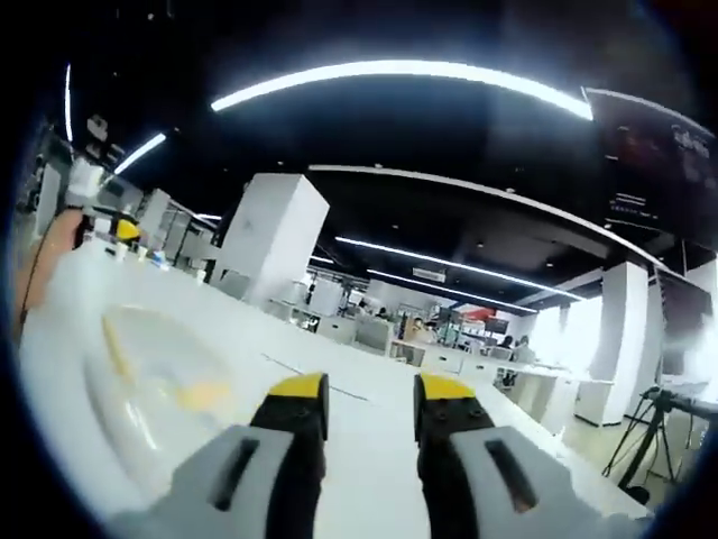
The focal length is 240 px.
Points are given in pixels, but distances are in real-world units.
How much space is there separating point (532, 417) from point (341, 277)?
4342 millimetres

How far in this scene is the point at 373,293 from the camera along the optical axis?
5098 millimetres

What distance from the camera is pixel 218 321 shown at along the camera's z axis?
63.2 cm

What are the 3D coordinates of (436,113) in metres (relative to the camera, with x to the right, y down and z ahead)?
(0.647, -1.597, 1.924)

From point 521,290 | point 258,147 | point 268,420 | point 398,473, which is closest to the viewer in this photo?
point 268,420

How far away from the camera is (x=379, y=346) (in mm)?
2176

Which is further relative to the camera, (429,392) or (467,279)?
(467,279)

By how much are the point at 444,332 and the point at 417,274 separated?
4.389ft

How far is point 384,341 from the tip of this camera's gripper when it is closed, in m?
2.119

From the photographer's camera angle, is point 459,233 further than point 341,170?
Yes

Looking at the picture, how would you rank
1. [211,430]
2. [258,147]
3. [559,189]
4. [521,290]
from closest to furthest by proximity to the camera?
[211,430] < [559,189] < [258,147] < [521,290]

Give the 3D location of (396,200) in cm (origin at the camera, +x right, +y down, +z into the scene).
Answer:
(37.2, -112.3, 353.6)

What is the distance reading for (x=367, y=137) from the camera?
8.221ft

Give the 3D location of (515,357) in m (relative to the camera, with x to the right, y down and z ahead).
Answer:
(2.698, 1.598, 3.676)

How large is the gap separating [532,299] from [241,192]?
22.026 feet

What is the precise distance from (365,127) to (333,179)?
3.947ft

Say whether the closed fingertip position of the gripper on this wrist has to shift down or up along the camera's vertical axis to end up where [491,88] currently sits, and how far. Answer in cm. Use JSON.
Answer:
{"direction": "up", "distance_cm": 168.3}

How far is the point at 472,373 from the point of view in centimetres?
207.1

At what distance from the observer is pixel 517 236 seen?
3.281m

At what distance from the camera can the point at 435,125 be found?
81.67 inches

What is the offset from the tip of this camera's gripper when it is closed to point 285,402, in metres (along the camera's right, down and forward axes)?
(-0.045, -0.005, -0.049)

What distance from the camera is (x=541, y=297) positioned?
4.601 meters

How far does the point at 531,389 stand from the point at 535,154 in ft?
9.247

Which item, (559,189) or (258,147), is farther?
(258,147)

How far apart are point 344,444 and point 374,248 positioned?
493.2cm

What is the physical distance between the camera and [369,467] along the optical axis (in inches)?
8.16

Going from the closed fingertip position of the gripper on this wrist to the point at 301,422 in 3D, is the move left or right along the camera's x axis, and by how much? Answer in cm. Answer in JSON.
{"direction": "left", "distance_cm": 3.6}
